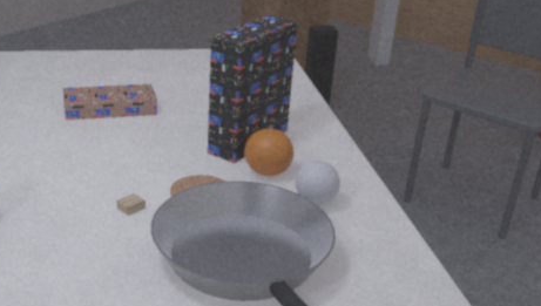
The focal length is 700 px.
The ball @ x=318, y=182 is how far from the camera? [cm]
Relative to the camera, the ball @ x=318, y=182 sits at a depth of 101.1 centimeters.
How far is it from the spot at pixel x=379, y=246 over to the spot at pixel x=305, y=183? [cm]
Measured point to point, the spot at pixel x=379, y=246 and the spot at pixel x=305, y=183 are 14.1 centimeters apart.
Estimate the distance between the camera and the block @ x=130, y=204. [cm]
The range from the camera to the block @ x=130, y=204 is 98.5 centimeters.
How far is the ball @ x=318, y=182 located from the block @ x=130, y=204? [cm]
The block @ x=130, y=204 lies at a distance from the ball @ x=318, y=182 of about 27.2 centimeters.
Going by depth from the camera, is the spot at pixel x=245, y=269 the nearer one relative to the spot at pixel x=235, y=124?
yes
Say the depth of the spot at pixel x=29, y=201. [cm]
The distance from the camera to the spot at pixel x=29, y=201 is 100.1 centimeters.
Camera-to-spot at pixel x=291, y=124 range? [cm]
The spot at pixel x=291, y=124 lies at roughly 130.2 centimeters from the camera.
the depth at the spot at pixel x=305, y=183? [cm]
In this image, the depth of the spot at pixel x=305, y=183 is roughly 101.7 centimeters.
